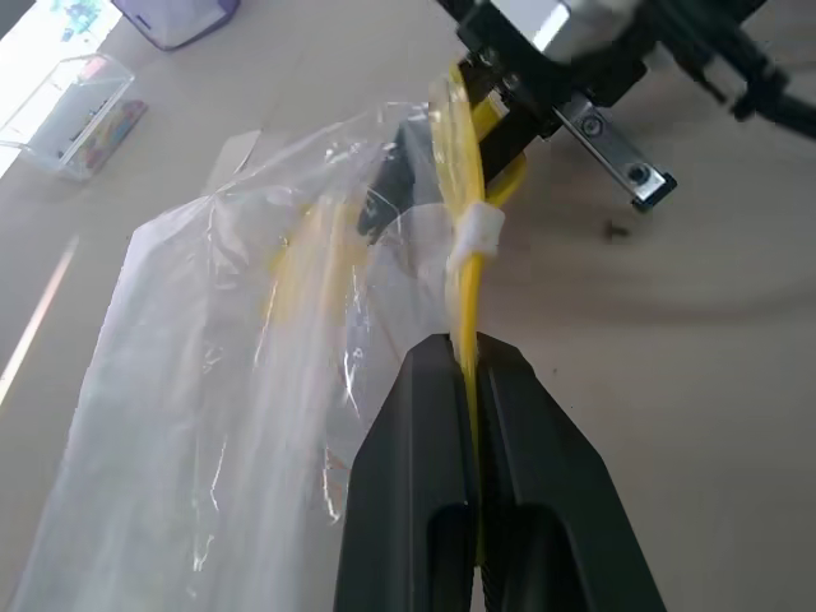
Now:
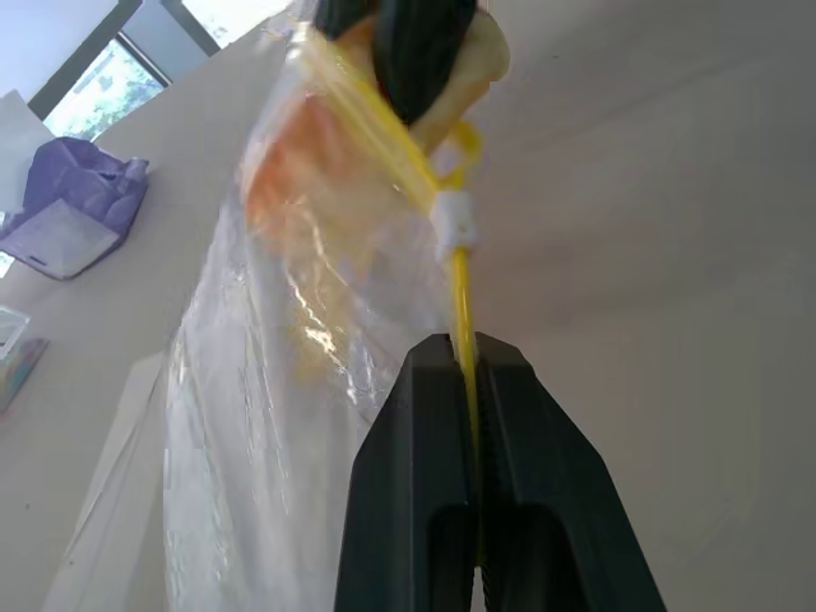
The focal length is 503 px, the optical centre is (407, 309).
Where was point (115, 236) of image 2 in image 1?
[221, 13]
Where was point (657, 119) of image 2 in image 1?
out of view
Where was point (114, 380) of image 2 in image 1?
[208, 149]
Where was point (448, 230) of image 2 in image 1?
moved
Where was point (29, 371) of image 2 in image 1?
[128, 131]
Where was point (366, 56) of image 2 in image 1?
out of view
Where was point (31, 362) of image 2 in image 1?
[130, 122]
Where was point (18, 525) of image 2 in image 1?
[115, 255]
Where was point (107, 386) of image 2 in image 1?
[201, 154]
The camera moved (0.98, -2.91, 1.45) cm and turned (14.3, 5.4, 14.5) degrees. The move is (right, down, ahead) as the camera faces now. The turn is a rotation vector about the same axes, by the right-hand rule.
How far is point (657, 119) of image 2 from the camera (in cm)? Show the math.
Same point in image 1: out of view, so can't triangulate
Estimated depth ≈ 19.2 cm
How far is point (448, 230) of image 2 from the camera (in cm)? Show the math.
Same point in image 1: it moved, so can't triangulate
Estimated depth ≈ 8.3 cm
